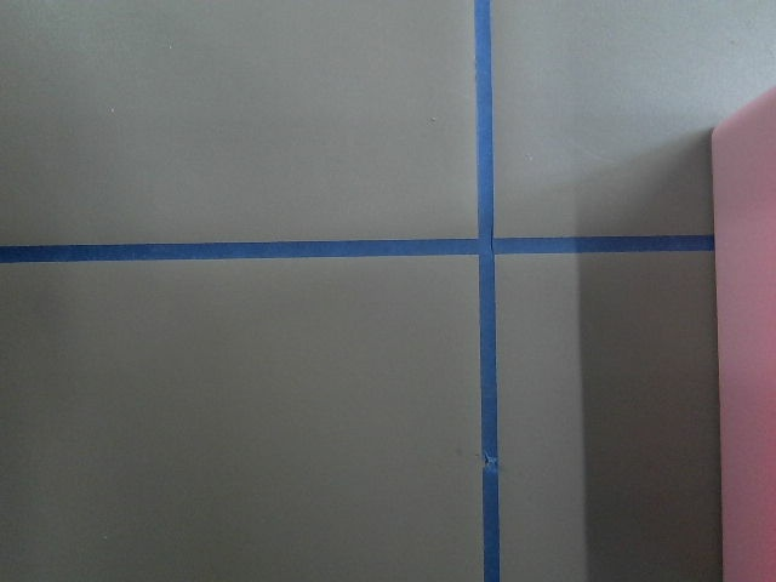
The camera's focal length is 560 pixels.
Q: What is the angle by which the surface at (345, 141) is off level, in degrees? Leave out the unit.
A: 0
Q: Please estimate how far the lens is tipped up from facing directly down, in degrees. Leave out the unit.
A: 1
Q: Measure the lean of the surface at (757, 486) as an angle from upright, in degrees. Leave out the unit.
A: 6
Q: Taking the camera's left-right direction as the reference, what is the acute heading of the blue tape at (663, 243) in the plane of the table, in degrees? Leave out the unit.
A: 0
